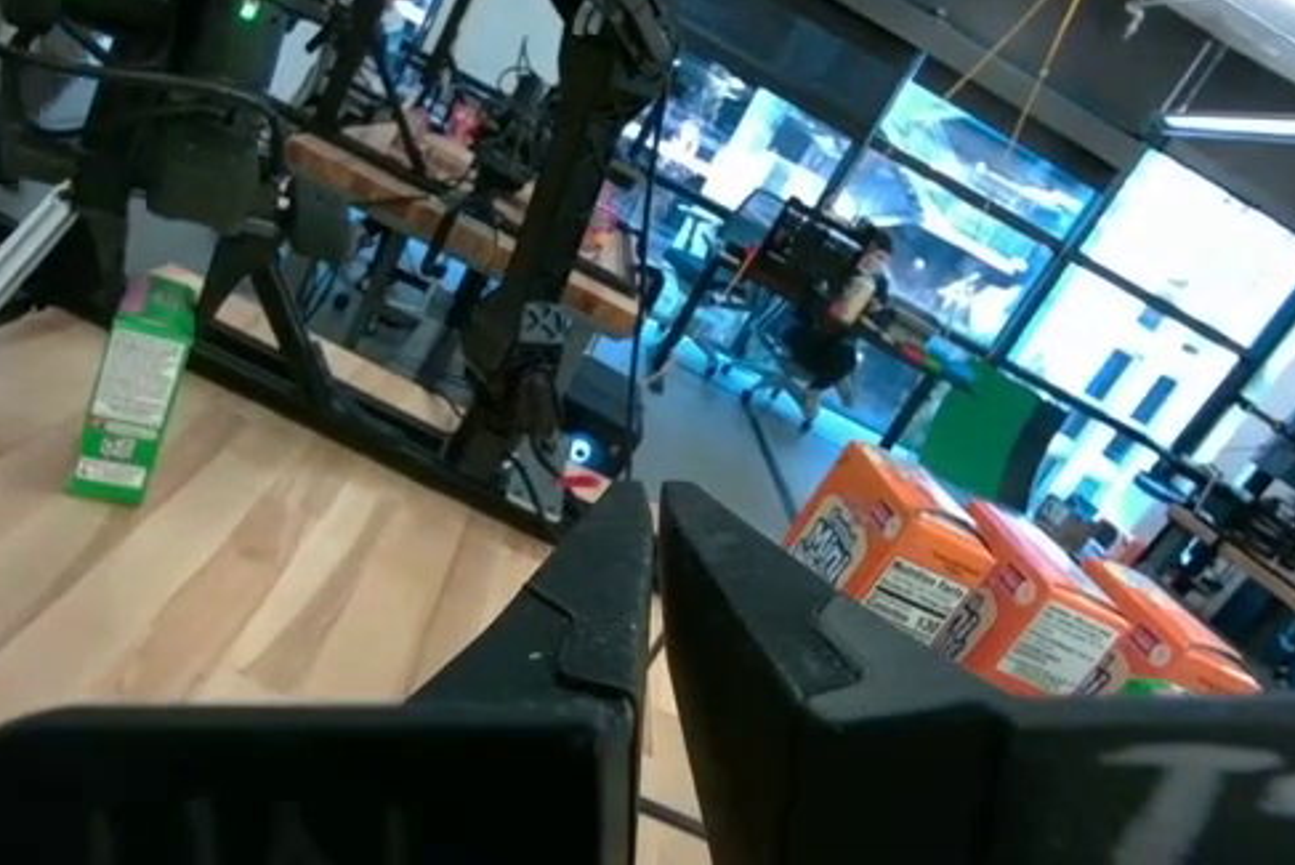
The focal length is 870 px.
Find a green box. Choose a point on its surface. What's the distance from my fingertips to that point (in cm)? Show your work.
Where the fingertips would meet: pixel (672, 526), depth: about 10.9 cm
Green box: pixel (152, 334), depth: about 48.5 cm
Ahead = object depth - fingertip depth = 48.5 - 10.9 = 37.6 cm
Right of the fingertips: about -25.6 cm
Down from the fingertips: about -4.4 cm
Straight-line distance = sqrt(ahead^2 + right^2 + down^2) = sqrt(37.6^2 + (-25.6)^2 + (-4.4)^2) = 45.7 cm
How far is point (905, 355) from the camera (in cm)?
442.9
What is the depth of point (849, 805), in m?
0.050
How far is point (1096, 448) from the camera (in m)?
4.713
